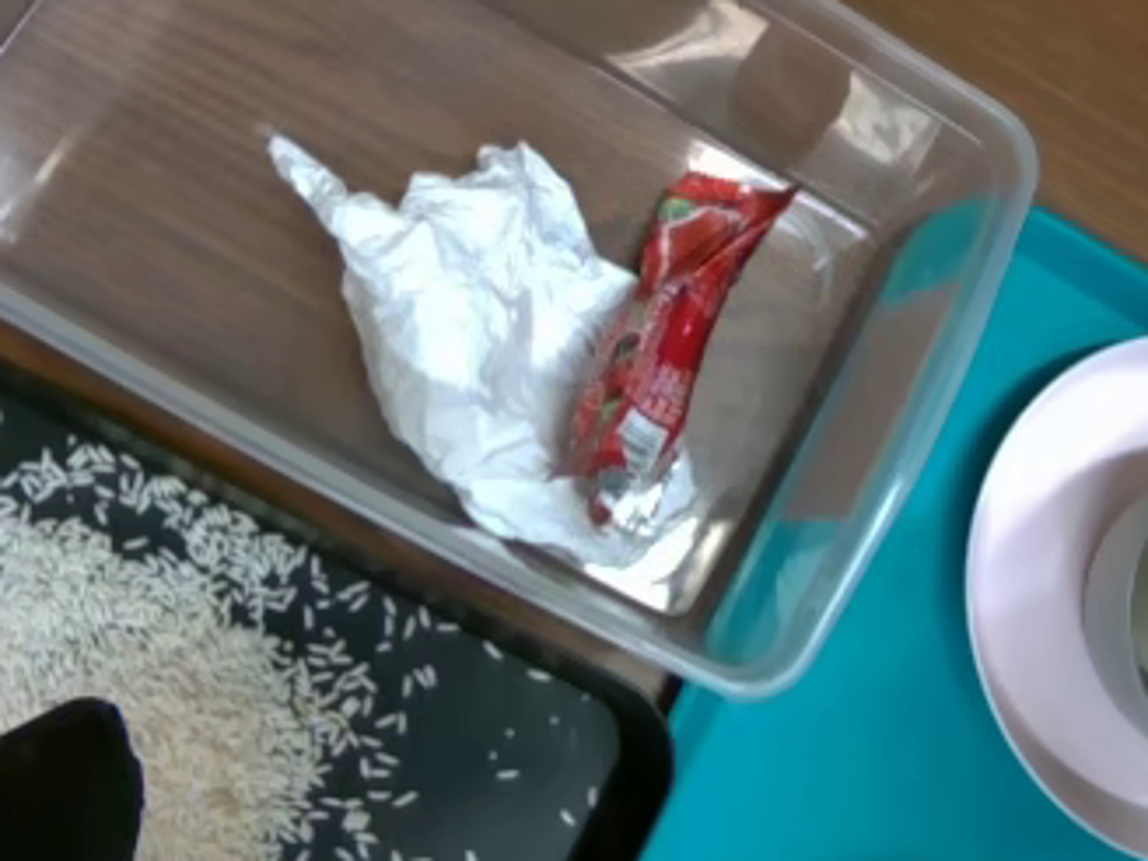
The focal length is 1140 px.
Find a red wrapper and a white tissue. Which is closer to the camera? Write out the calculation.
Red wrapper: at (719, 215), depth ≈ 39.5 cm
White tissue: at (484, 292), depth ≈ 34.7 cm
Compare the depths: 34.7 < 39.5
Closer: white tissue
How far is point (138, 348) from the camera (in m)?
0.36
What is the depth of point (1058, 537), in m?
0.41
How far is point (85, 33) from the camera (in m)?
0.38
